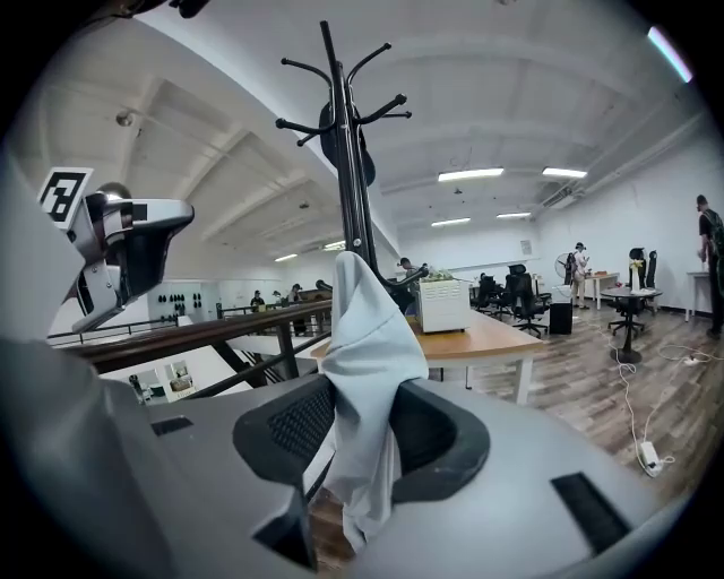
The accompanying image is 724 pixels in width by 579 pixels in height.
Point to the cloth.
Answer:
[362,363]

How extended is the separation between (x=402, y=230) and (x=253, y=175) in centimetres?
465.2

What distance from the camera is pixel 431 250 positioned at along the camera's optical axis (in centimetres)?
546.9

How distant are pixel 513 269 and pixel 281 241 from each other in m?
6.373

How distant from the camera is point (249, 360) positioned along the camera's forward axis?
3.985 meters

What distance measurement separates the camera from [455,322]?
78.5 cm

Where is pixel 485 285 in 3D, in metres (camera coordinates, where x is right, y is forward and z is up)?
(3.109, 3.752, 0.139)

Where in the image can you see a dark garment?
(332, 135)

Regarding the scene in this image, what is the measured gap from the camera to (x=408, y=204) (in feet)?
14.349

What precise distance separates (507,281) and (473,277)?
3.226 metres

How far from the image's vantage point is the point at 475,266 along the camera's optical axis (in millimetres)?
5091

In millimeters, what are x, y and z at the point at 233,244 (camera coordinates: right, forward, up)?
(-4504, 5035, 1619)

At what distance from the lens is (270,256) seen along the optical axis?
5.672 meters

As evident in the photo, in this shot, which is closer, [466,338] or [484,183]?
[466,338]

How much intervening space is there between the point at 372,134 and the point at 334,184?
1680mm

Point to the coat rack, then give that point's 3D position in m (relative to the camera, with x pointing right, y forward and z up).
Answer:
[350, 181], at (-0.020, 0.253, 0.181)

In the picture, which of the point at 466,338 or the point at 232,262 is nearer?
the point at 466,338

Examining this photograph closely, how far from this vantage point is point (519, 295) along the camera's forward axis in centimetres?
205.0

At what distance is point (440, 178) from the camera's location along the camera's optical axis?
2402mm

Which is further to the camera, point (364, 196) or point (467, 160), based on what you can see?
point (467, 160)
